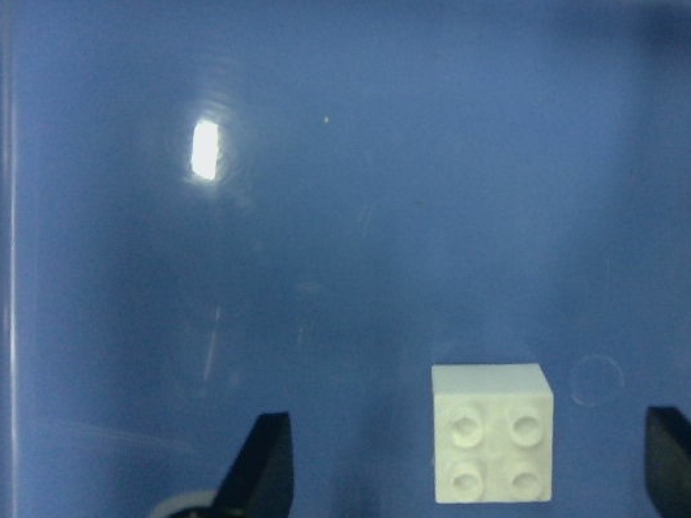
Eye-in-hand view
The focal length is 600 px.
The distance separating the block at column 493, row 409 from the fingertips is 0.009 metres.
